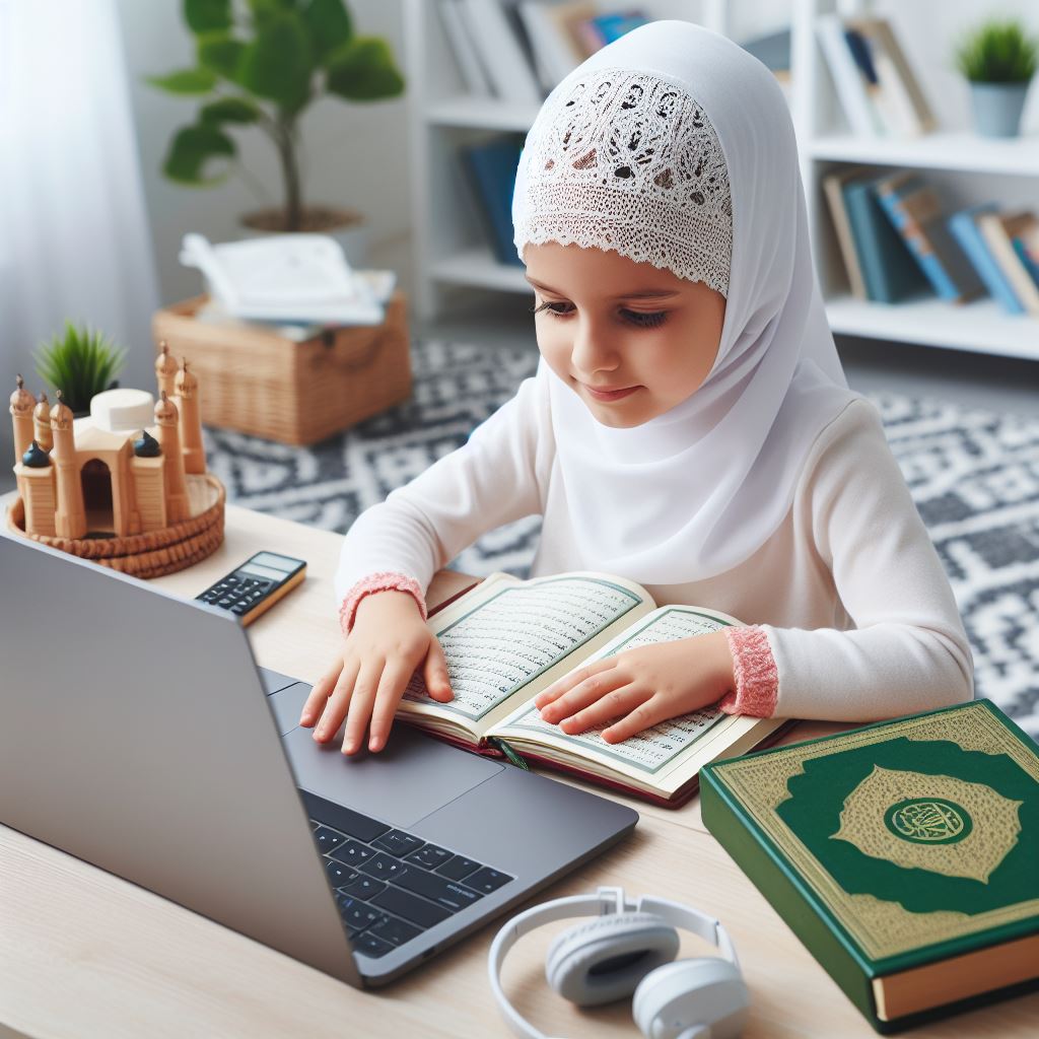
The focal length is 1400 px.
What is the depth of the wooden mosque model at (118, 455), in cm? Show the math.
Edge pixels: (162, 349), (162, 577)
True size ~ 19.9 cm
Size in the image = 577 - 349 = 228 px
Depth = focal length * true size / size in the image = 1400 * 19.9 / 228 = 122.2 cm
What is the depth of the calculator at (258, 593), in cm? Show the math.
Edge pixels: (196, 599), (306, 564)
True size ~ 9.9 cm
Size in the image = sqrt((306 - 196)**2 + (599 - 564)**2) = 115 px
Depth = focal length * true size / size in the image = 1400 * 9.9 / 115 = 120.5 cm
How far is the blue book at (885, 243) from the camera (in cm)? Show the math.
Edge pixels: (845, 183), (908, 300)
True size ~ 31.3 cm
Size in the image = sqrt((908 - 845)**2 + (300 - 183)**2) = 133 px
Depth = focal length * true size / size in the image = 1400 * 31.3 / 133 = 329.5 cm
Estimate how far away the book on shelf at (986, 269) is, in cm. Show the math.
Edge pixels: (957, 211), (1010, 314)
True size ~ 26.3 cm
Size in the image = sqrt((1010 - 957)**2 + (314 - 211)**2) = 116 px
Depth = focal length * true size / size in the image = 1400 * 26.3 / 116 = 317.4 cm
